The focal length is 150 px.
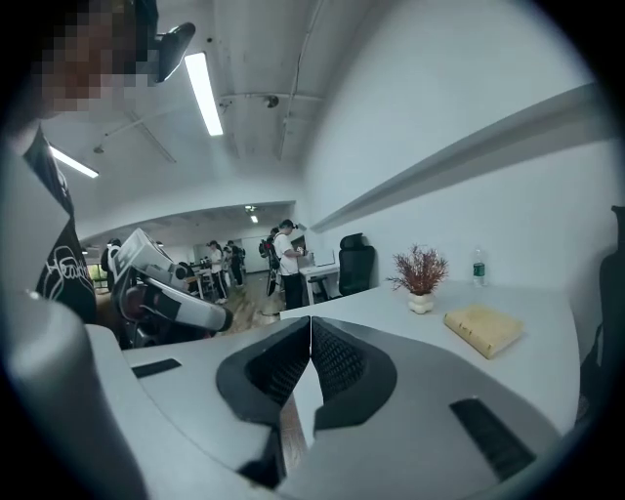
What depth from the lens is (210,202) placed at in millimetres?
2487

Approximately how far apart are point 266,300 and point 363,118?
11.693 feet

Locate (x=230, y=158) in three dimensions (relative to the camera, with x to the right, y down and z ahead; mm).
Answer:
(-1732, -1874, 2614)

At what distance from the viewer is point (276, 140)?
8.199ft

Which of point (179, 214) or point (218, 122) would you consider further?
point (179, 214)

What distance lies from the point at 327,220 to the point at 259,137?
2067 mm

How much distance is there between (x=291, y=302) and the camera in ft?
6.898

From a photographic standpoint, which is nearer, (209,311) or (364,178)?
(209,311)

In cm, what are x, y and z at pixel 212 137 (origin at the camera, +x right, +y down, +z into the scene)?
(-183.2, -200.8, 200.7)

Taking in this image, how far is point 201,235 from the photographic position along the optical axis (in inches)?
156.08

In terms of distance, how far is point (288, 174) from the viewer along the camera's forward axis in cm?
299.9

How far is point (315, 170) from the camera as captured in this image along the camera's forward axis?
2.205 m

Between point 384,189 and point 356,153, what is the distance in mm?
434

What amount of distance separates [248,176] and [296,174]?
40.30 inches

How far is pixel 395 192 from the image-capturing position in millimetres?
1081

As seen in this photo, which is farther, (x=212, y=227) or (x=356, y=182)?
(x=212, y=227)

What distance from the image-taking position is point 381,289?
884 mm
